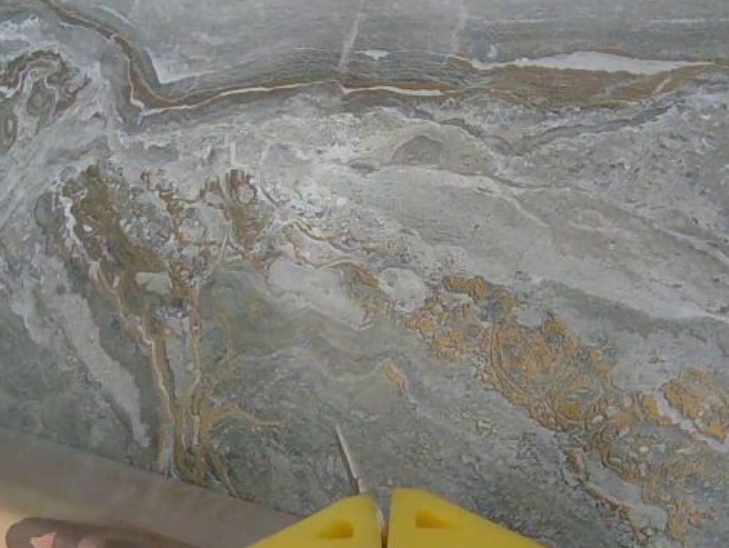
Prompt: How far away does the counter at (528, 207) sit from the point where this was shot?
(A) 7.3 inches
(B) 12.1 inches
Response: (A)

Prompt: what depth is the spot at (555, 493) at
(A) 4.5 inches
(B) 6.4 inches
(C) 3.1 inches
Response: (B)

Prompt: Need depth of the spot at (712, 197) from the camera.
(A) 14.5 inches
(B) 3.1 inches
(C) 1.4 inches
(D) 6.7 inches
Response: (D)

Prompt: When you look at this picture and think about how far things are from the camera, which would you say is nearer, the spot at (523, 488) or the spot at (346, 353)?
(A) the spot at (346, 353)
(B) the spot at (523, 488)
Response: (B)

Prompt: Determine the additional camera distance of the spot at (46, 284) over the spot at (396, 304).
(A) 1.8 inches
(B) 0.9 inches
Response: (A)

Prompt: Give me the depth of the spot at (565, 473).
(A) 6.4 inches
(B) 13.2 inches
Response: (A)

